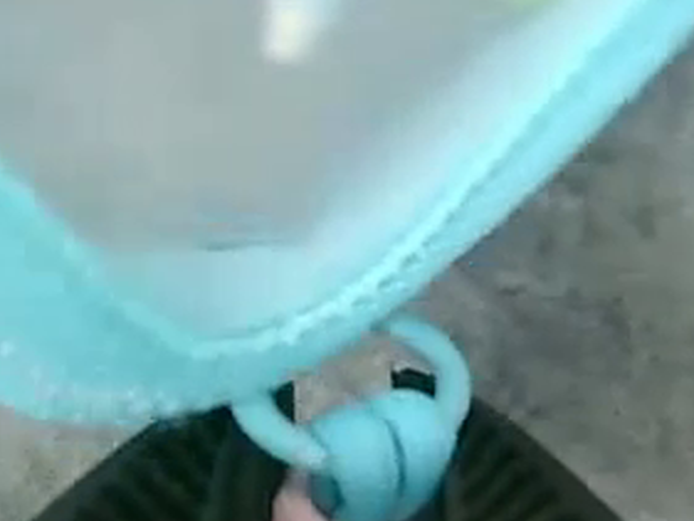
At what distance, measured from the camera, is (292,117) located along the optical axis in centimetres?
16.1

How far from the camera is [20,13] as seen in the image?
0.16m

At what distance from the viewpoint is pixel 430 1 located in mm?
159

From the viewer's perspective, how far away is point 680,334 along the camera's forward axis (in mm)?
178

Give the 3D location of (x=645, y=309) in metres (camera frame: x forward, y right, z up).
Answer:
(0.177, 0.048, -0.008)

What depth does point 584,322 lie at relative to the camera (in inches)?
6.97

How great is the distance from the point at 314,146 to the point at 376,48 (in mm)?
17

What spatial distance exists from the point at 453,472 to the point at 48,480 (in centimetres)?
8.7

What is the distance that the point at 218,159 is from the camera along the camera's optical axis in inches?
6.35

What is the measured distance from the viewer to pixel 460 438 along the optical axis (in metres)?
0.12

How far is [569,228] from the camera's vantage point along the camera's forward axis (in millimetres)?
174

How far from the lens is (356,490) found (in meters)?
0.12

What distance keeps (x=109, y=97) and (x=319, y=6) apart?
0.107ft

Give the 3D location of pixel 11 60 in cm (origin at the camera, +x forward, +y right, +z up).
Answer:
(15.8, -4.7, 2.8)

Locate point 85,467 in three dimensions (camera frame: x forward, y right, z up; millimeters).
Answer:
(179, -41, -32)
